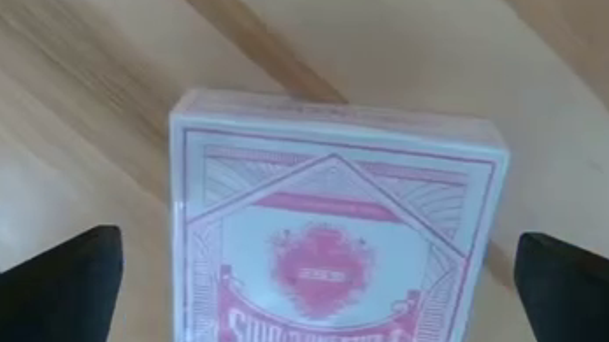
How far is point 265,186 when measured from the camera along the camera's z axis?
0.111m

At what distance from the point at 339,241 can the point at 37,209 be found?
8.2 cm

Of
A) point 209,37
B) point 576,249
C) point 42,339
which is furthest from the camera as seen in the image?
point 209,37

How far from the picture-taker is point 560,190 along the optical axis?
5.09 inches

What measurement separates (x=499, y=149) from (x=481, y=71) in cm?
2.3

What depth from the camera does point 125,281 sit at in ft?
0.498

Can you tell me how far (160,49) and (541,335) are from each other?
0.093 meters

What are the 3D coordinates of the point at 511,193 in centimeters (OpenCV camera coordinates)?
(4.6, 0.5, 13.1)

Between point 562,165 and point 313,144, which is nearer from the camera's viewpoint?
point 313,144

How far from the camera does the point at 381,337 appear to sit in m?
0.126

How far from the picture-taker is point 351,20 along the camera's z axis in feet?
0.382

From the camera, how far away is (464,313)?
0.393ft

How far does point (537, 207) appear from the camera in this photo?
0.132 meters

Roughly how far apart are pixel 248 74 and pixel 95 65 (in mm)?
35

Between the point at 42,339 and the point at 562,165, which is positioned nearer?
the point at 42,339

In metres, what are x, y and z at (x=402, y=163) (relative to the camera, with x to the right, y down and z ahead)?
(0.018, -0.001, 0.105)

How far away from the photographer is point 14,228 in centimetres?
14.7

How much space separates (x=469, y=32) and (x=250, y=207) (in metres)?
0.056

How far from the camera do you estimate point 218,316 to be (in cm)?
12.8

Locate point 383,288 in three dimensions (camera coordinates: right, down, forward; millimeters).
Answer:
(16, 24, 120)

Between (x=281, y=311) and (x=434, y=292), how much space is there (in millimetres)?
33

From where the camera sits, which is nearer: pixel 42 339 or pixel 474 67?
pixel 42 339

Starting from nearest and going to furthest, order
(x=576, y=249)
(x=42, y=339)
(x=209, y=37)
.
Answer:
(x=42, y=339), (x=576, y=249), (x=209, y=37)
